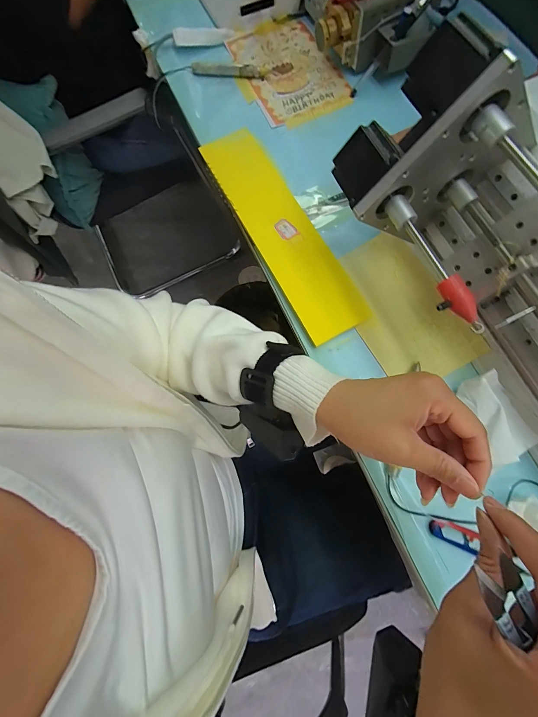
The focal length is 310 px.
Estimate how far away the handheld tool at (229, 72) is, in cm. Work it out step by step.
Edge pixels: (191, 68), (266, 73)
Actual size parallel to the image plane ≈ 12.5 cm
Size in the image = √((266 - 191)² + (73 - 68)²) = 75 px
Depth = focal length × actual size / size in the image = 310 × 12.5 / 75 = 51.7 cm
